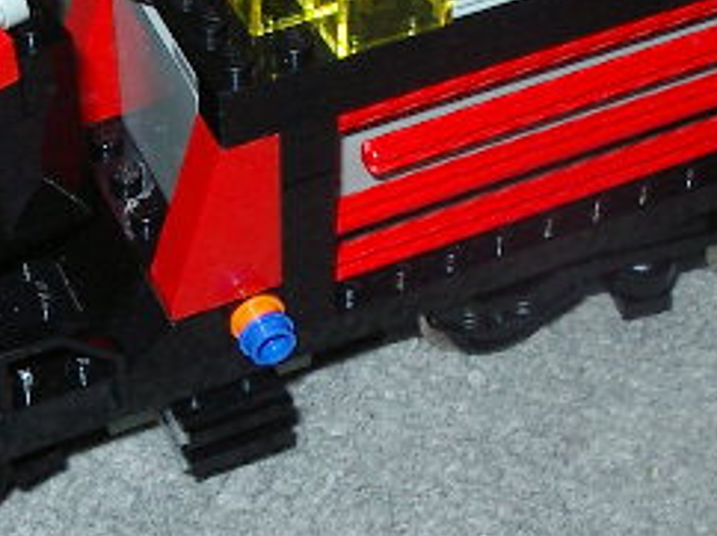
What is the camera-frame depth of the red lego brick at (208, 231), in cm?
27.6
